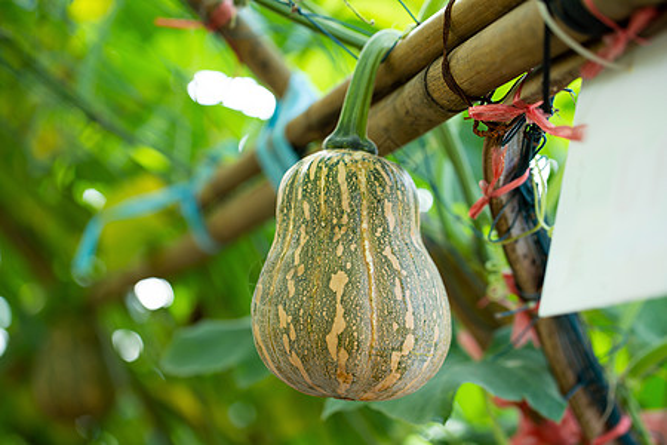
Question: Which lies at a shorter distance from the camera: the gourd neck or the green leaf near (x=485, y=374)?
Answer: gourd neck

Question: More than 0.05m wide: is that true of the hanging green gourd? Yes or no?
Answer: Yes.

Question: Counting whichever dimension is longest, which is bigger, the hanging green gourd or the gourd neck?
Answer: hanging green gourd

